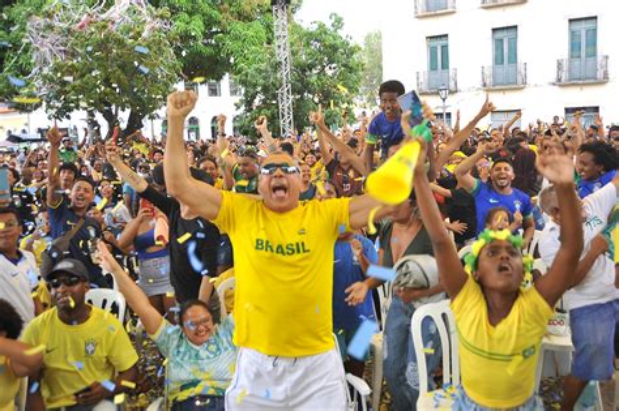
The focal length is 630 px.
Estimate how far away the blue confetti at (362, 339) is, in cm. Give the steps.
Edge pixels: (372, 320), (353, 358)
Actual size ≈ 28.9 cm
Size in pixels = √((372 − 353)² + (358 − 320)²) = 42 px
Depth = focal length × actual size ÷ size in pixels = 630 × 28.9 ÷ 42 = 433.5 cm
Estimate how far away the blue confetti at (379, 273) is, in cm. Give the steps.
Edge pixels: (366, 269), (395, 276)
Actual size ≈ 16.7 cm
Size in pixels = √((395 − 366)² + (276 − 269)²) = 30 px
Depth = focal length × actual size ÷ size in pixels = 630 × 16.7 ÷ 30 = 350.7 cm
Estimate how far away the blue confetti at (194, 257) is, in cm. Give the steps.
Edge pixels: (189, 242), (201, 275)
Actual size ≈ 26.0 cm
Size in pixels = √((201 − 189)² + (275 − 242)²) = 35 px
Depth = focal length × actual size ÷ size in pixels = 630 × 26.0 ÷ 35 = 468.0 cm
